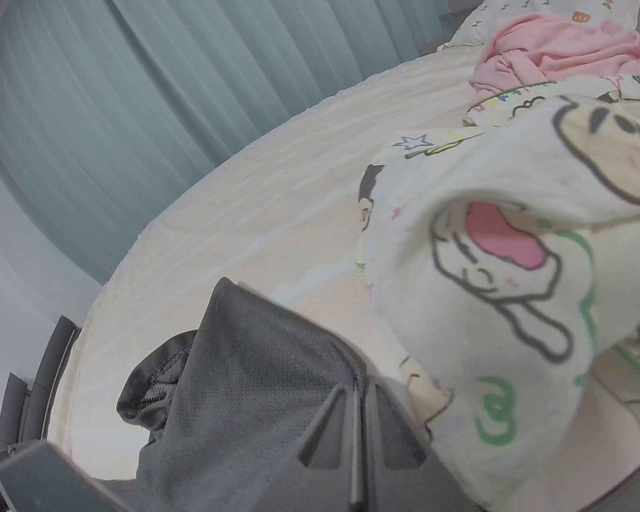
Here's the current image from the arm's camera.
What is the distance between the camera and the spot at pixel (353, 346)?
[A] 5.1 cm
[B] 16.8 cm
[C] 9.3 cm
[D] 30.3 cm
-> [C] 9.3 cm
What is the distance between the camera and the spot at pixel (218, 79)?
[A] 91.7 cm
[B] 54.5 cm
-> [A] 91.7 cm
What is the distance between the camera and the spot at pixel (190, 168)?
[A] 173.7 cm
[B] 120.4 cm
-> [B] 120.4 cm
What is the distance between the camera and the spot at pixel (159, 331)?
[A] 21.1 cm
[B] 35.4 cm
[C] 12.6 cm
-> [A] 21.1 cm
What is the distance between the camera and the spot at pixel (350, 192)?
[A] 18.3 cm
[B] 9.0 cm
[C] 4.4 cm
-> [A] 18.3 cm
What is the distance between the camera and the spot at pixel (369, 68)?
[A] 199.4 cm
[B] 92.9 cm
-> [B] 92.9 cm
